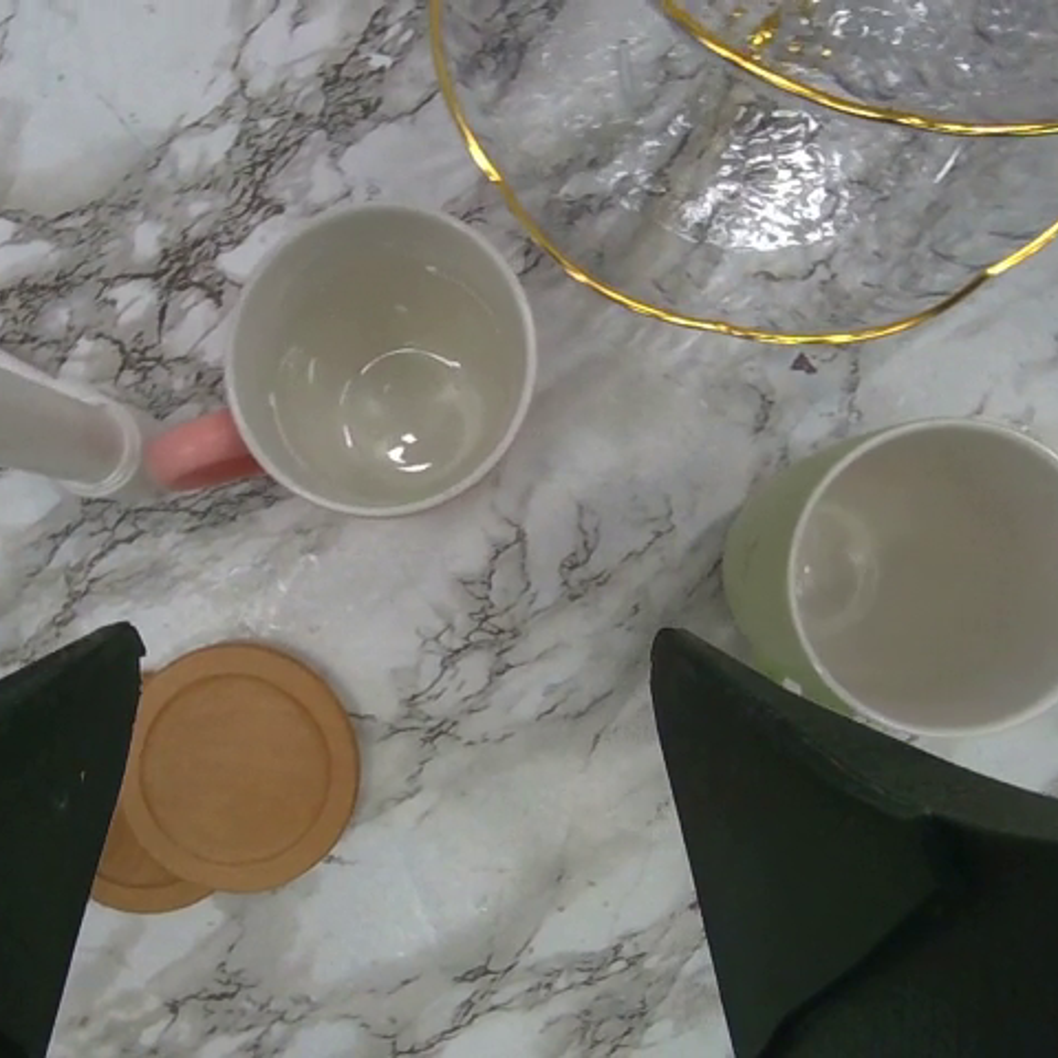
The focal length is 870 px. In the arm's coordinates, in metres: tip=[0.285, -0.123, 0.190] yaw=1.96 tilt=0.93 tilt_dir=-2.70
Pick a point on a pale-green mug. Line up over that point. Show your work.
Pale-green mug: pixel (918, 574)
Going straight down, the gripper lands at: (444, 617)
Error right in the image: about 0.160 m
Error up in the image: about 0.016 m
Image right, in the arm's axes = (cos(yaw), sin(yaw)) = (cos(1.96), sin(1.96)) = (-0.379, 0.925)
Image up, in the arm's axes = (-sin(yaw), cos(yaw)) = (-0.925, -0.379)
Move = error right * image right + error up * image up = 0.160 * (-0.379, 0.925) + 0.016 * (-0.925, -0.379) = (-0.075, 0.142) m
New position = tip + move = (0.285, -0.123) + (-0.075, 0.142) = (0.210, 0.019) m
Length of the move = sqrt((-0.075)^2 + 0.142^2) = 0.161 m
Lined up to begin with (within 0.02 m)? 0.161 >= 0.02, so no
